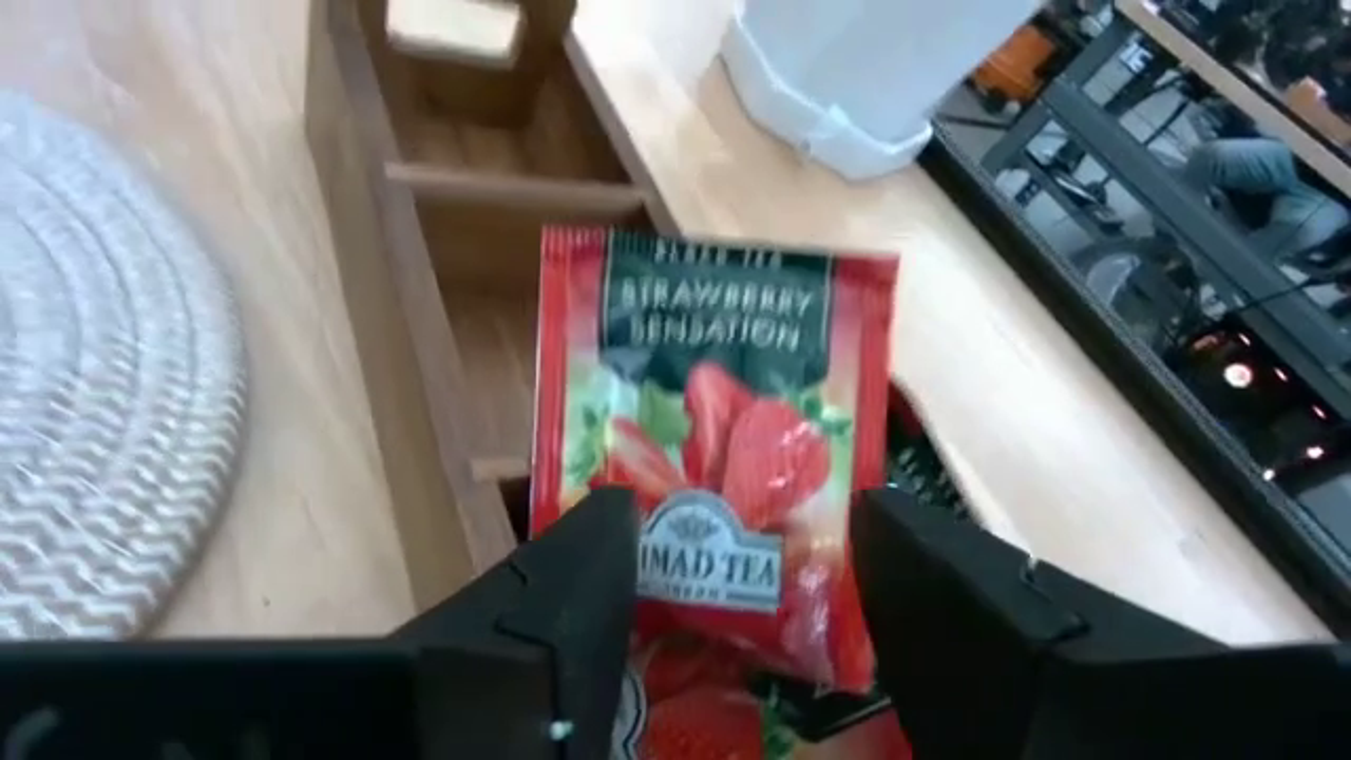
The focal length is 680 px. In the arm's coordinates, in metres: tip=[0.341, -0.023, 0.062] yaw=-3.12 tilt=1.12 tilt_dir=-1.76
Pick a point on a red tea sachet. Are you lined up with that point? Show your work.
Red tea sachet: pixel (718, 402)
Going straight down, the gripper lands at: (744, 498)
Gap right in the image: about -0.010 m
Gap up in the image: about 0.008 m
Image right, in the arm's axes = (cos(yaw), sin(yaw)) = (cos(-3.12), sin(-3.12)) = (-1.000, -0.022)
Image up, in the arm's axes = (-sin(yaw), cos(yaw)) = (0.022, -1.000)
Move = gap right * image right + gap up * image up = -0.010 * (-1.000, -0.022) + 0.008 * (0.022, -1.000) = (0.010, -0.008) m
Target = tip + move = (0.341, -0.023) + (0.010, -0.008) = (0.351, -0.031) m
Length of the move = sqrt(0.010^2 + (-0.008)^2) = 0.013 m
Lined up (within 0.02 m)? 0.013 < 0.02, so yes
